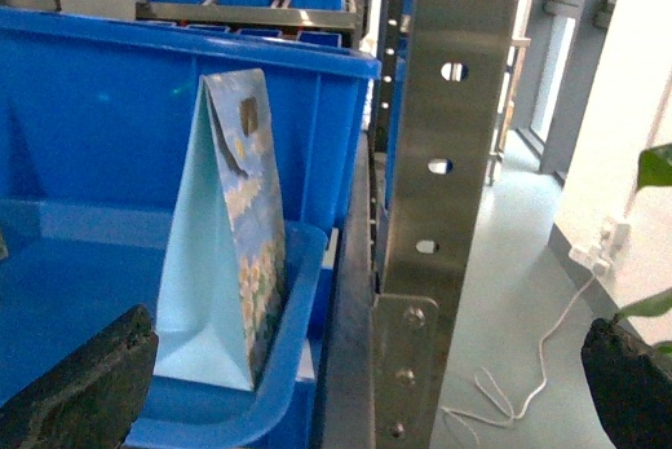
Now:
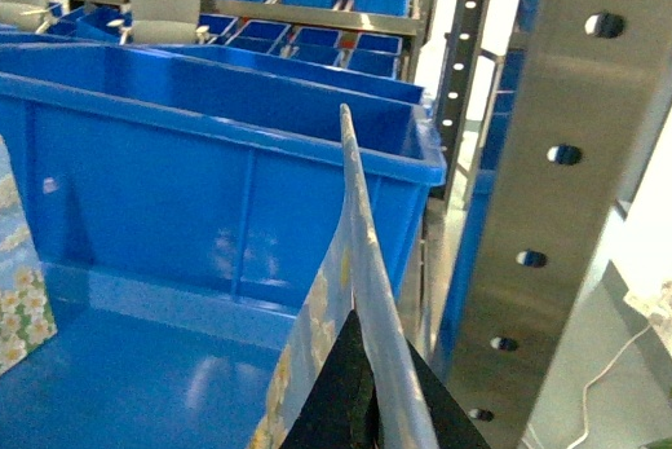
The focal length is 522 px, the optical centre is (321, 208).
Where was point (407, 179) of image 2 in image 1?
[344, 73]
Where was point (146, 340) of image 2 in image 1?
[102, 258]
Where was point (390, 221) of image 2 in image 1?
[333, 121]
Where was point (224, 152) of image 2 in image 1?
[166, 64]
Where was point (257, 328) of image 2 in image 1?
hidden
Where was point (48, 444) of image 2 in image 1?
[8, 335]
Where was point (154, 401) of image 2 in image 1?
[114, 300]
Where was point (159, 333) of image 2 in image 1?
[115, 252]
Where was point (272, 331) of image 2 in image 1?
hidden
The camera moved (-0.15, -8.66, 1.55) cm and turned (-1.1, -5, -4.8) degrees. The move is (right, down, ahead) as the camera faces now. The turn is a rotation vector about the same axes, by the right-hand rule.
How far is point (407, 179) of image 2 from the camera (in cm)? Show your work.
Same point in image 1: (344, 73)
Lens distortion: small
Corrected for the turn = (344, 73) rotated by (1.1, 5, 4.8) degrees = (402, 65)
Disparity in y = 65 - 179 = -114 px
Pixels from centre = 65 - 208 = -143 px
Depth = (focal length * move down - pixels from centre * move ahead) / disparity = (522 * (-8.66) - (-143) * 1.55) / (-114) = (-4520.52 - (-221.65)) / (-114) = -4298.87 / (-114) = 37.7 cm
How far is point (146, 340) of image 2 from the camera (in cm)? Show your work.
Same point in image 1: (102, 258)
Lens distortion: small
Corrected for the turn = (102, 258) rotated by (1.1, 5, 4.8) degrees = (151, 230)
Disparity in y = 230 - 340 = -110 px
Pixels from centre = 230 - 208 = 22 px
Depth = (focal length * move down - pixels from centre * move ahead) / disparity = (522 * (-8.66) - 22 * 1.55) / (-110) = (-4520.52 - 34.1) / (-110) = -4554.62 / (-110) = 41.4 cm
